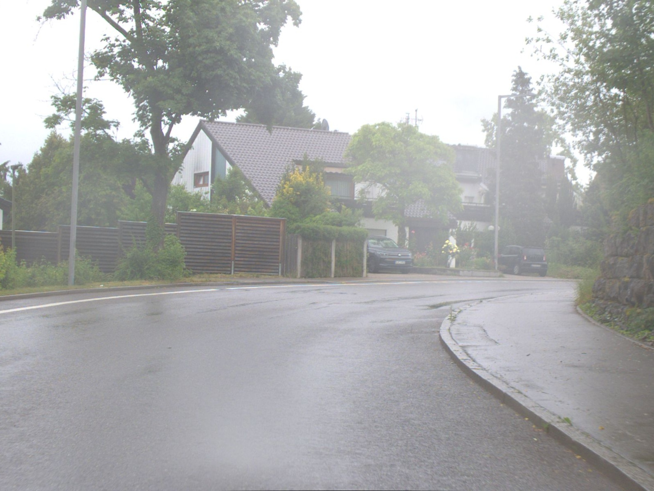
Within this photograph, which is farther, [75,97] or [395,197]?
[395,197]

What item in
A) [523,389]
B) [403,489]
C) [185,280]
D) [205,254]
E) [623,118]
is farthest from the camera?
[205,254]

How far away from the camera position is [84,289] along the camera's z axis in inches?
1304

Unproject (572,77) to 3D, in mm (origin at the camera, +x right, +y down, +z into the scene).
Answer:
(5803, -3941, 33089)

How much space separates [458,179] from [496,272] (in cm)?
519

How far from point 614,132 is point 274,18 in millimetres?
11918

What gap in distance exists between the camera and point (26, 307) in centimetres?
2602

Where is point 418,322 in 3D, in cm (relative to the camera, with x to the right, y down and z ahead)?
(153, 129, 2353)

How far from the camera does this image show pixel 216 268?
48.0m

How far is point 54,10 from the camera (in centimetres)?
4087

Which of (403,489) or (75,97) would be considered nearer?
(403,489)

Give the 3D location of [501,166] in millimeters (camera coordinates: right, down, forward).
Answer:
(9667, -4350, 77576)

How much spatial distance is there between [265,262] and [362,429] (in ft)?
126

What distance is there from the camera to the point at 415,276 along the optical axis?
54.7 m

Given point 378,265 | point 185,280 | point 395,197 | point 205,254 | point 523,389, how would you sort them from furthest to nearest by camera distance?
point 395,197 → point 378,265 → point 205,254 → point 185,280 → point 523,389

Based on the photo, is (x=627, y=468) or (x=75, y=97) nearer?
(x=627, y=468)

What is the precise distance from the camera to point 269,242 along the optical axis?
4917cm

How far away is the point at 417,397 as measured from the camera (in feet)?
42.2

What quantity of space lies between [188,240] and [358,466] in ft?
121

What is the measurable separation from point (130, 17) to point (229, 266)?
11.6m

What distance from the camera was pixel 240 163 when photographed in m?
70.3

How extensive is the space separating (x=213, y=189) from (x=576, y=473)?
201 ft

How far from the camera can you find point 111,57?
41370 millimetres
